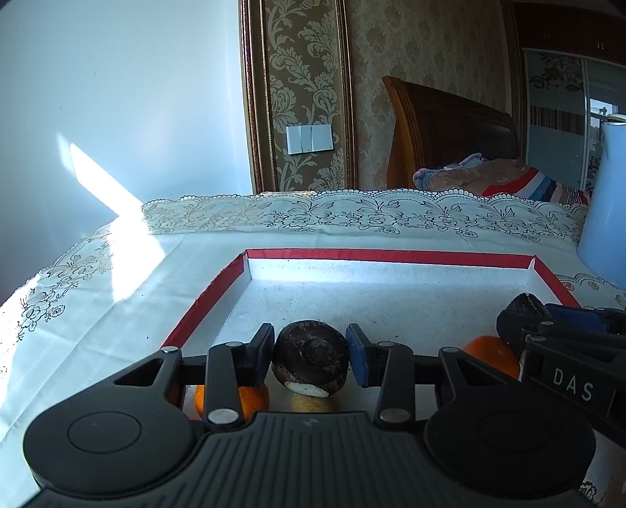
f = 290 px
Can you tell how far the red-rimmed tray @ <207, 301> is from the camera? A rough figure will do.
=> 232 mm
I want to know how far the red-rimmed tray @ <207, 301> is from the dark round fruit @ <311, 358>. A rough figure will do.
=> 133 mm
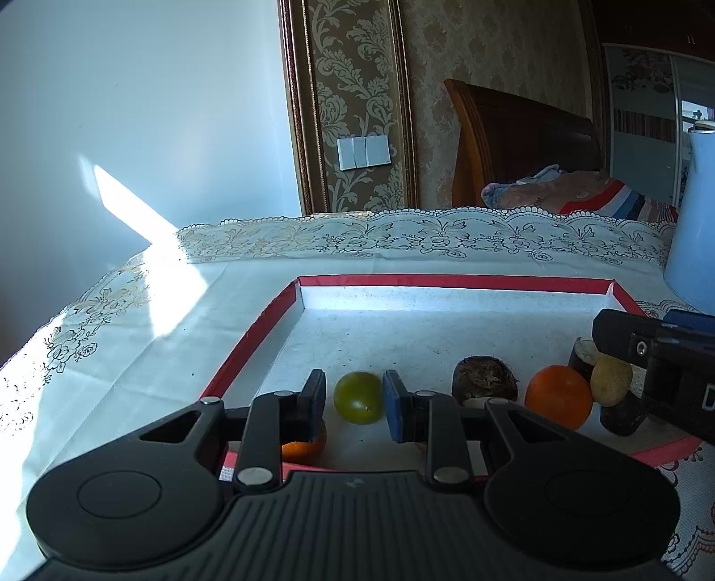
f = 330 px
Can you tell how far the dark brown fruit @ <485, 380> is from the camera? A rough figure will do.
=> 185 mm
I want to know how far the point at <620, 162> is from the small green fruit @ <358, 398>. A rough figure will do.
=> 3815 mm
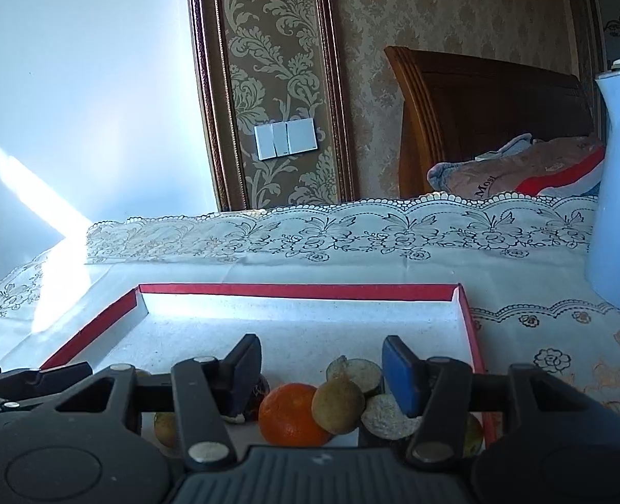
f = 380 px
Can you tell how far the tan fruit @ <338, 404> is from the camera? A rough figure will do.
=> 182 mm
I want to know how far the tan fruit @ <338, 404> is from the point at <29, 393>. A rough figure will do.
=> 169 mm
